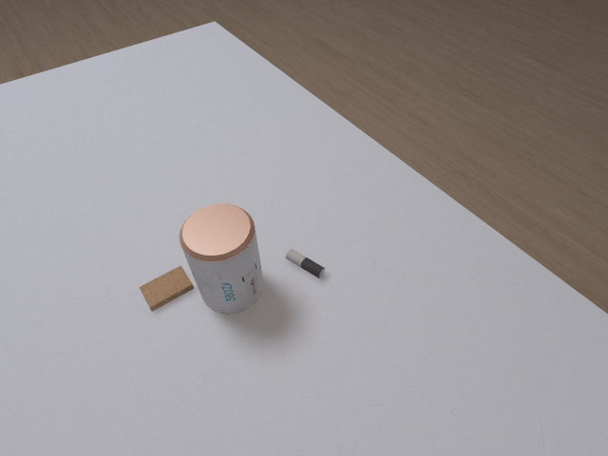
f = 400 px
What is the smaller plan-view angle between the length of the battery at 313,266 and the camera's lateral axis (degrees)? 36
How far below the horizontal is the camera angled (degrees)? 50
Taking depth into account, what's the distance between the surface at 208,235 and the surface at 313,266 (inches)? 5.6
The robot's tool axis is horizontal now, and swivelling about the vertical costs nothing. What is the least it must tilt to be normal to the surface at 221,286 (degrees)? 0
